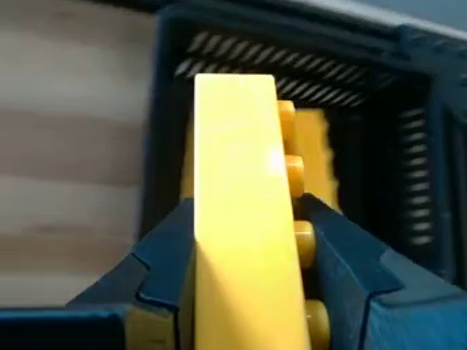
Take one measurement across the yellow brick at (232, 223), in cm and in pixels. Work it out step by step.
Actual span ≈ 1.9 cm
Edge pixels: (195, 224), (294, 222)
Span in the image = √((294 − 195)² + (224 − 222)²) = 99 px
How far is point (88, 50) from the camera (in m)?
0.24
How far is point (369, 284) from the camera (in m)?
0.07
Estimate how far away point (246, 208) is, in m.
0.09
